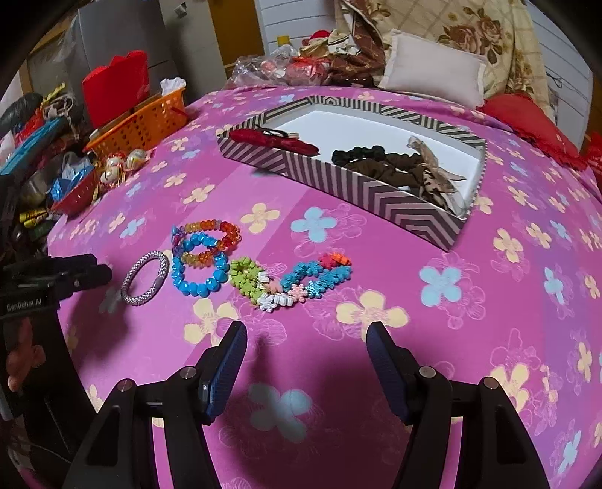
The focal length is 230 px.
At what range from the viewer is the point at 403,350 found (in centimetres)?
8.7

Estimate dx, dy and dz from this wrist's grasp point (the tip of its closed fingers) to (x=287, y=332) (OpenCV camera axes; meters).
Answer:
(-0.011, 0.005, 0.016)

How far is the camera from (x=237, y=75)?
0.665 metres

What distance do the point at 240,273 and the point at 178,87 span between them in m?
0.631

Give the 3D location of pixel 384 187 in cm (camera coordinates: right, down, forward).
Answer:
(6.3, -6.2, 16.5)

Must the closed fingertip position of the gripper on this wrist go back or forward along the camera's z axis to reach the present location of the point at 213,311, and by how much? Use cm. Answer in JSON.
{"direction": "forward", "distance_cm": 3.1}

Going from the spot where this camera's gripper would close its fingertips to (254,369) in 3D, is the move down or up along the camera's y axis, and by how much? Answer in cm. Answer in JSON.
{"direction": "down", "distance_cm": 2.7}

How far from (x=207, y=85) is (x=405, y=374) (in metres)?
1.886

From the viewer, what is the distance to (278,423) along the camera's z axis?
111 millimetres

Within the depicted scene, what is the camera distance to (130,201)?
29.5 centimetres

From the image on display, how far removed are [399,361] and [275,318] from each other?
0.301ft

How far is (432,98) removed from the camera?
22.21 inches

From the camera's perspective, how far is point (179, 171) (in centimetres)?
31.8

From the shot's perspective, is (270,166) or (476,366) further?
(270,166)

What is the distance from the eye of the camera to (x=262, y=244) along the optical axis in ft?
0.633

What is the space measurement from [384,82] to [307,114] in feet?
1.851

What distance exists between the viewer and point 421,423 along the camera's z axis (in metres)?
0.049

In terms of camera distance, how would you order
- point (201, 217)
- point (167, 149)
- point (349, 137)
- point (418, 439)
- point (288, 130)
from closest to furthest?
point (418, 439), point (201, 217), point (349, 137), point (288, 130), point (167, 149)

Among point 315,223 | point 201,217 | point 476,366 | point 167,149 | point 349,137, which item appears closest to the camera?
point 476,366

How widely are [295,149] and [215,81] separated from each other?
154.9 cm

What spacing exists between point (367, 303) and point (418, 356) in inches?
1.96

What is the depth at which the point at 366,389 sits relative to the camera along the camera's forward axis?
0.385ft

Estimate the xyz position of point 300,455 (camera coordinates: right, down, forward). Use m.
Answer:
(-0.002, 0.105, 0.099)

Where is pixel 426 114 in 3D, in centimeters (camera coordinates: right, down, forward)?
(26.0, -32.4, 36.0)

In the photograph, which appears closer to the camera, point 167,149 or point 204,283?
point 204,283

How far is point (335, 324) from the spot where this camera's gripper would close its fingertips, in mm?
25
